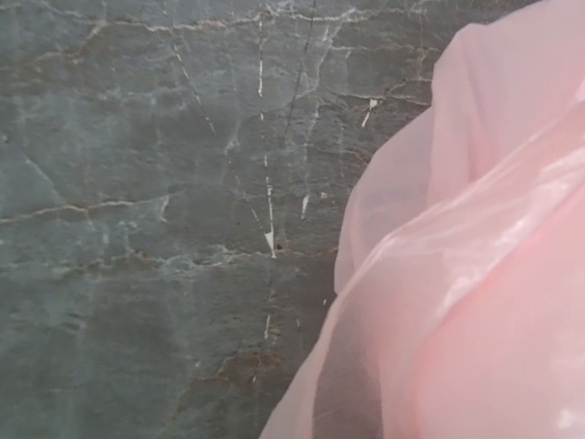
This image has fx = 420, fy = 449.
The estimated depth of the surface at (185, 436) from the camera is 4.4 in.
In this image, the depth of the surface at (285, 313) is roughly 4.5 in.
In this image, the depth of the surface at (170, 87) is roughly 4.8 in.
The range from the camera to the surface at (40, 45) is 4.9 in.
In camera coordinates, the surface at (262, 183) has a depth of 4.7 in.
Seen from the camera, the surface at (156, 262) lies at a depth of 4.6 in.
